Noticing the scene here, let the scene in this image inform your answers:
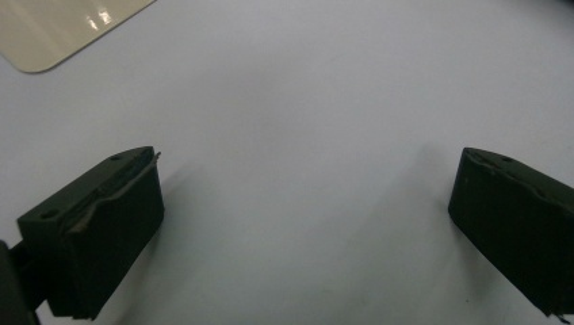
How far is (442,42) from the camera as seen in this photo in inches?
4.89

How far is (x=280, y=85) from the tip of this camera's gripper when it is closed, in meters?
0.03

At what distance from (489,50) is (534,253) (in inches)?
3.80

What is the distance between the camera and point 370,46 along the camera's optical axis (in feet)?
0.40

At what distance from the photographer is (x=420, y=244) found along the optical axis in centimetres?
9.2

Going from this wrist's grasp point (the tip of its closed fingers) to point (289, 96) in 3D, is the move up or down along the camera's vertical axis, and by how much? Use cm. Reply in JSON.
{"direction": "up", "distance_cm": 2.7}

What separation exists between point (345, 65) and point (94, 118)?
0.10 metres

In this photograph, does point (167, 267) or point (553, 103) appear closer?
point (167, 267)

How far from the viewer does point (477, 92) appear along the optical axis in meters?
0.12

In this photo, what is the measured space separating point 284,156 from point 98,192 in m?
0.06

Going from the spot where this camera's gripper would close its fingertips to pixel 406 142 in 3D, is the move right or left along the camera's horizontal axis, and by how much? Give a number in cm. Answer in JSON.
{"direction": "right", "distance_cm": 3.3}

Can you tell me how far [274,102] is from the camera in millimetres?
112

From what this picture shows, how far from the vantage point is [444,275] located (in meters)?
0.09

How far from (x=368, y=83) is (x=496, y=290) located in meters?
0.08

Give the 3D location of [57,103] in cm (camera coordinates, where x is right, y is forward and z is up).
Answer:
(-8.7, 11.0, 2.2)

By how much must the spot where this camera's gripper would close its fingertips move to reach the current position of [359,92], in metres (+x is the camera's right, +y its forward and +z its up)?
(0.018, 0.002, 0.029)

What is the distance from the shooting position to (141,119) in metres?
0.11

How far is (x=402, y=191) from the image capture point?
3.88 inches

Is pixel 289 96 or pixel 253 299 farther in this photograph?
pixel 289 96

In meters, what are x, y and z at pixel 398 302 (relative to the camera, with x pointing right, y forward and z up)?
(0.033, 0.085, -0.041)

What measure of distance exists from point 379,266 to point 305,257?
0.02 metres

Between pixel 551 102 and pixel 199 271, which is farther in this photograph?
pixel 551 102

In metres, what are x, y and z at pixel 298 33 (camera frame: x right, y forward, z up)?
(0.005, 0.125, 0.055)

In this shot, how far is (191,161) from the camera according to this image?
0.334ft

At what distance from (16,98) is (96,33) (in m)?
0.04
